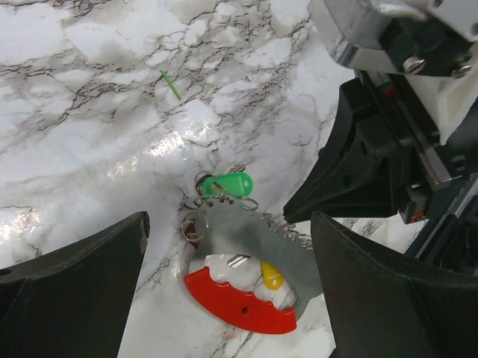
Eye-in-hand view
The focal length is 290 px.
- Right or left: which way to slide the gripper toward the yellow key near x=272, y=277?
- right
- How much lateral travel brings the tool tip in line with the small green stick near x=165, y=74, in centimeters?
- left 5.6 centimeters
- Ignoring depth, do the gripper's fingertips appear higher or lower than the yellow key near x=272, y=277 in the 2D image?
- higher
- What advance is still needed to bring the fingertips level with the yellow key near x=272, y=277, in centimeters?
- roughly 2.0 centimeters
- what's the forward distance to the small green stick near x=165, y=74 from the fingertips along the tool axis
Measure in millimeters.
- roughly 141 millimeters
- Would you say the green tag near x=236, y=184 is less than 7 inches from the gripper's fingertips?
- yes
